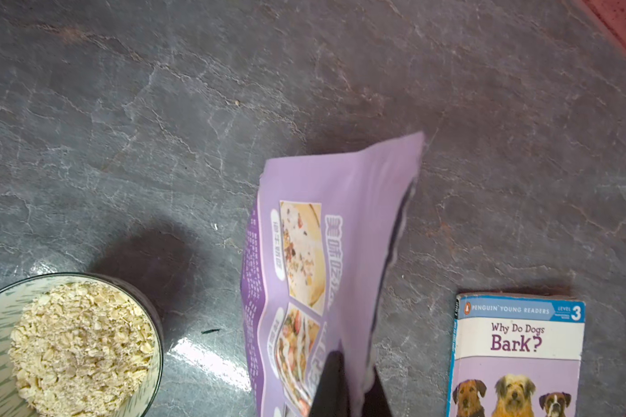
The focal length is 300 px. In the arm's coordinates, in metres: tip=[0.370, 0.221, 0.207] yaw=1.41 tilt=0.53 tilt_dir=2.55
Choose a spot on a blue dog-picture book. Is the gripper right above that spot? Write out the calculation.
Blue dog-picture book: pixel (517, 380)
Where the gripper would land: (298, 257)
Gap right in the image ≈ 0.240 m
Gap up in the image ≈ -0.133 m
Image right, in the arm's axes = (cos(yaw), sin(yaw)) = (cos(1.41), sin(1.41)) = (0.160, 0.987)
Image up, in the arm's axes = (-sin(yaw), cos(yaw)) = (-0.987, 0.160)
Move = gap right × image right + gap up × image up = 0.240 × (0.160, 0.987) + (-0.133) × (-0.987, 0.160) = (0.170, 0.216) m
New position = tip + move = (0.370, 0.221) + (0.170, 0.216) = (0.540, 0.437) m
Length of the move = √(0.170² + 0.216²) = 0.275 m
Lined up (within 0.02 m)? 0.275 ≥ 0.02, so no
